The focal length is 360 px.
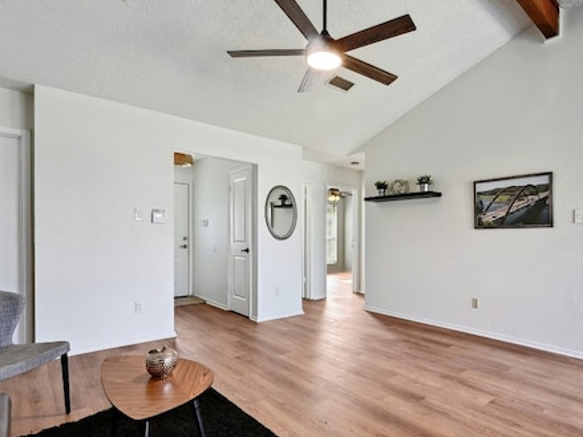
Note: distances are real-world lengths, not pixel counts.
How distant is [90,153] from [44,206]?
0.63 m

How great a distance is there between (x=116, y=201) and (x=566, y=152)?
176 inches

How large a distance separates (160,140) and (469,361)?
3853 millimetres

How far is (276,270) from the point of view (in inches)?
197

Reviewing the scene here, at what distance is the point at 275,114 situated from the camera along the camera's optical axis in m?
4.43

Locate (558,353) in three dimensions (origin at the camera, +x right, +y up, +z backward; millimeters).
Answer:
(2544, -1293, -3105)

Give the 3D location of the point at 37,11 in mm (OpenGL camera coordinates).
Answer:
(-1765, 1462, -2871)

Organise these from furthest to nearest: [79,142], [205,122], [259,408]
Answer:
[205,122]
[79,142]
[259,408]

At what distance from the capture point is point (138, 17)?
299 cm

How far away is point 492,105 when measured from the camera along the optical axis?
12.4 feet

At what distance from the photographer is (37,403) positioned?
2.67m

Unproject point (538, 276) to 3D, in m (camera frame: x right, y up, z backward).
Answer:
(2.49, -0.59, -3.33)

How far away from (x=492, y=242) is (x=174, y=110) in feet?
12.3

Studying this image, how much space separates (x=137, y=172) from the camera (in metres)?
4.04

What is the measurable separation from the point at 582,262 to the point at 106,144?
15.5 feet

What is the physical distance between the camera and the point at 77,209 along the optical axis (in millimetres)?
3719

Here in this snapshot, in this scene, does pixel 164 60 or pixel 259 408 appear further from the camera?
pixel 164 60

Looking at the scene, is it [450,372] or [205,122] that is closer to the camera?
[450,372]

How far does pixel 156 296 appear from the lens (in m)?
4.13

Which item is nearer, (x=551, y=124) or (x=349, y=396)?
(x=349, y=396)

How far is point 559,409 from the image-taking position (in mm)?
2128

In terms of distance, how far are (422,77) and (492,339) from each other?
3048 mm

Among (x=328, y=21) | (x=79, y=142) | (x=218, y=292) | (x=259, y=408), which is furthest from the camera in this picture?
(x=218, y=292)
